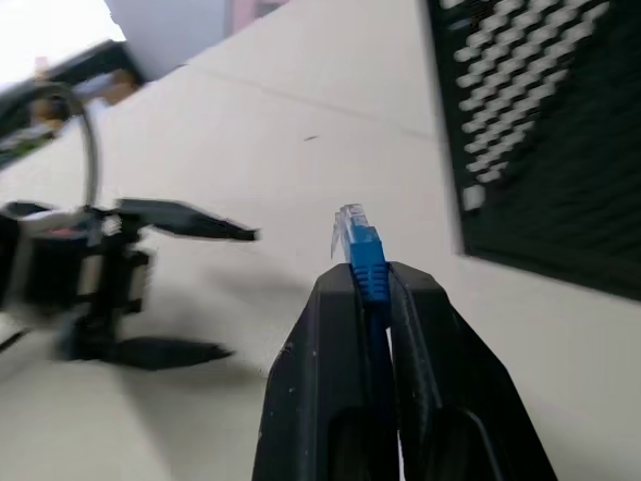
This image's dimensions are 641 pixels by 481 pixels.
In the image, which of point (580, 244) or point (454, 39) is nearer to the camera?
point (454, 39)

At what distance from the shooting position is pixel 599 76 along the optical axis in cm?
14.4

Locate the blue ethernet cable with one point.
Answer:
(360, 243)

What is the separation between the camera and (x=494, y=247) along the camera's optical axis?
0.774 ft

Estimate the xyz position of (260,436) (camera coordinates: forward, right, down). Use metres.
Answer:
(0.060, -0.008, 0.027)

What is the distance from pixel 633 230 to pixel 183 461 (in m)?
0.23

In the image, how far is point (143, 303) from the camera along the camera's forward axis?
229 millimetres

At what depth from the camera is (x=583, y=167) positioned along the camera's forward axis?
172mm

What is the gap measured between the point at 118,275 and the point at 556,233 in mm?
219

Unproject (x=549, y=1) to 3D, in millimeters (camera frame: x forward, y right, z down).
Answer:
(137, 74, -78)

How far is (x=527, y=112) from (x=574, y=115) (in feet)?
0.06

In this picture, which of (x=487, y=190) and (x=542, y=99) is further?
(x=487, y=190)

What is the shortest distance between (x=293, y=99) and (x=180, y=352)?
1.044ft

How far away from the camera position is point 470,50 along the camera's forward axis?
0.16 meters

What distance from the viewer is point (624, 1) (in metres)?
0.13

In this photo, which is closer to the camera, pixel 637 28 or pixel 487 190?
pixel 637 28

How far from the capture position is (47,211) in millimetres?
247

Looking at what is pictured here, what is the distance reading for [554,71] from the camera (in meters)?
0.15
